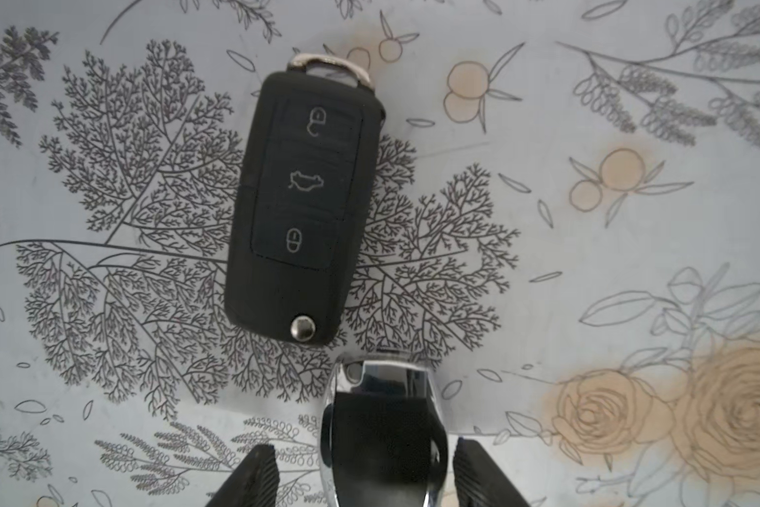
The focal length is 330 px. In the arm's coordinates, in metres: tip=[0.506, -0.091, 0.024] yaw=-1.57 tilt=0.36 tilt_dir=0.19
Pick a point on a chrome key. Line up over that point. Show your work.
Chrome key: pixel (386, 431)
Where the gripper would land: (360, 455)
Error right in the picture ~ 0.007 m
Error up in the picture ~ 0.013 m
Picture right, in the arm's axes = (cos(yaw), sin(yaw)) = (cos(-1.57), sin(-1.57)) = (0.001, -1.000)
Picture up, in the arm's axes = (-sin(yaw), cos(yaw)) = (1.000, 0.001)
Move = error right * picture right + error up * picture up = 0.007 * (0.001, -1.000) + 0.013 * (1.000, 0.001) = (0.013, -0.007) m
Goal = tip + move = (0.506, -0.091) + (0.013, -0.007) = (0.519, -0.098) m
Length of the move = sqrt(0.013**2 + (-0.007)**2) = 0.015 m
Lined up before the move (within 0.02 m)? 0.015 < 0.02, so yes
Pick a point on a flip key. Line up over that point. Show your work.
Flip key: pixel (301, 205)
Where the gripper would land: (360, 455)
Error right in the picture ~ -0.014 m
Error up in the picture ~ 0.065 m
Picture right, in the arm's axes = (cos(yaw), sin(yaw)) = (cos(-1.57), sin(-1.57)) = (0.001, -1.000)
Picture up, in the arm's axes = (-sin(yaw), cos(yaw)) = (1.000, 0.001)
Move = error right * picture right + error up * picture up = -0.014 * (0.001, -1.000) + 0.065 * (1.000, 0.001) = (0.065, 0.014) m
Goal = tip + move = (0.506, -0.091) + (0.065, 0.014) = (0.571, -0.077) m
Length of the move = sqrt(0.065**2 + 0.014**2) = 0.066 m
Lined up before the move (within 0.02 m)? 0.066 >= 0.02, so no
